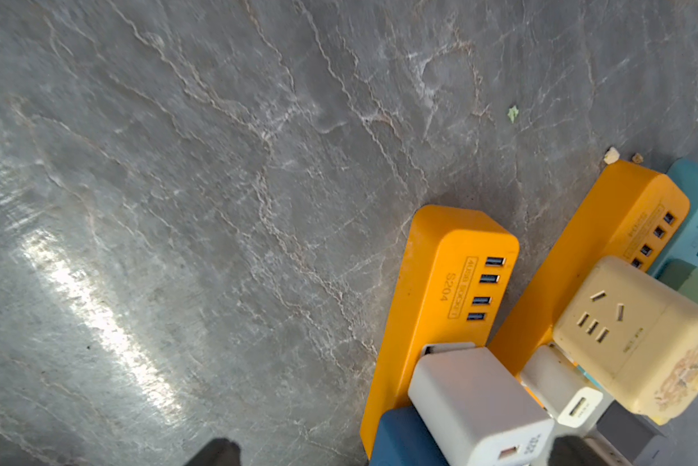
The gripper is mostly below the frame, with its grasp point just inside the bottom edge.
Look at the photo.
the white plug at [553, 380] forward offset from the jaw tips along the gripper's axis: 98 millimetres
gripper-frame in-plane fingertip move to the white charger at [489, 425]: right by 45 millimetres / down by 50 millimetres
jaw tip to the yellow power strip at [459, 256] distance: 103 millimetres
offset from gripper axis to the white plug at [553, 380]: right by 96 millimetres / down by 76 millimetres
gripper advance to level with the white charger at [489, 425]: 49 millimetres
